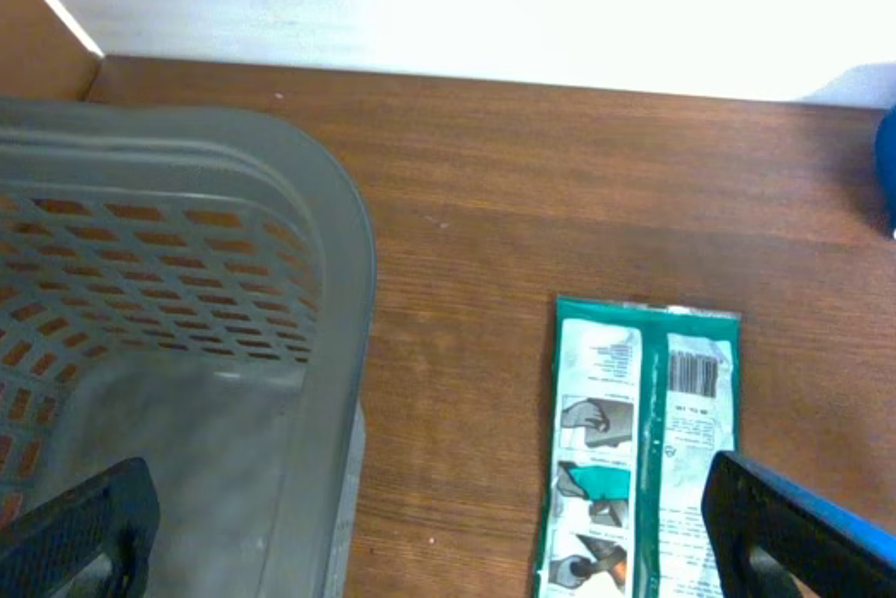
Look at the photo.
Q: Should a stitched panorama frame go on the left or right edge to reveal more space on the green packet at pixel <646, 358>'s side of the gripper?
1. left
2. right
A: 2.
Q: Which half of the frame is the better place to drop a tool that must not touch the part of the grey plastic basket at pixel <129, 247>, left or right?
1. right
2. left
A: 1.
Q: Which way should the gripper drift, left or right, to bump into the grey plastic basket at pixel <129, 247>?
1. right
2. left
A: 2.
